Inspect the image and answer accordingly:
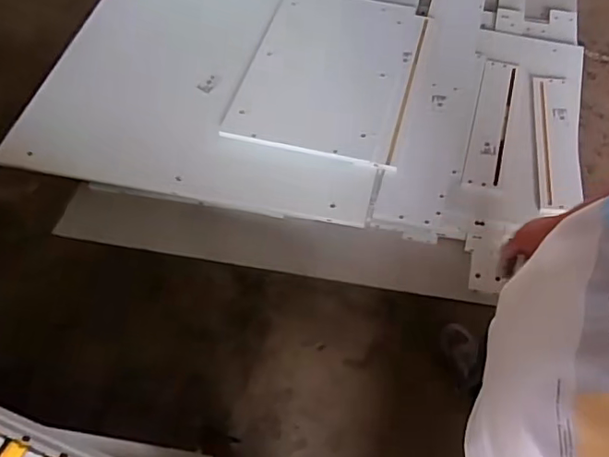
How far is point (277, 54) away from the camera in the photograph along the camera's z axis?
52.96 inches

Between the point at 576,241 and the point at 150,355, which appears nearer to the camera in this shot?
the point at 576,241

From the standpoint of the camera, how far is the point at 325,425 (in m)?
1.477

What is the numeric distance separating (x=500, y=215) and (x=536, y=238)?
41.5 cm

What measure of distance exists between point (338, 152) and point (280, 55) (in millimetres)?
320

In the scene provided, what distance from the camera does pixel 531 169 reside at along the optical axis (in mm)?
1179

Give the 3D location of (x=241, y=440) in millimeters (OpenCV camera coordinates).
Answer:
(-149, 543, 1493)

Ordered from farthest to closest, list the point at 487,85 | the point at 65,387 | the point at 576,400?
the point at 65,387 > the point at 487,85 > the point at 576,400

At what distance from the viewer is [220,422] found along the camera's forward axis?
151.3cm

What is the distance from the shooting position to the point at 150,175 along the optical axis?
1.260 metres

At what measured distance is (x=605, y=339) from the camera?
0.271 meters

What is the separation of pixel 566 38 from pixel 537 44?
0.327 feet

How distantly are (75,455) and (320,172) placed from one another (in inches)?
27.92

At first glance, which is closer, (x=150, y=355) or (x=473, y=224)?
(x=473, y=224)

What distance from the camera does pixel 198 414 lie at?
1514mm

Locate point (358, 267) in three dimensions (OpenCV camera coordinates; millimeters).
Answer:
(124, 84, 1203)

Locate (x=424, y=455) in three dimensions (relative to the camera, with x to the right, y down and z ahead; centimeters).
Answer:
(31.1, 57.5, 138.5)

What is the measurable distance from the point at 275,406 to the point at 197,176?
2.231 feet

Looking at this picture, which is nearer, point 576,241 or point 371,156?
point 576,241

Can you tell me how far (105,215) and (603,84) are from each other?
5.439ft

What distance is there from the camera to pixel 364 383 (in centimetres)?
148.1

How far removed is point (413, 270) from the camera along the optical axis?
118.8cm

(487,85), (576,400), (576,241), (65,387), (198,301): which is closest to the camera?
(576,400)
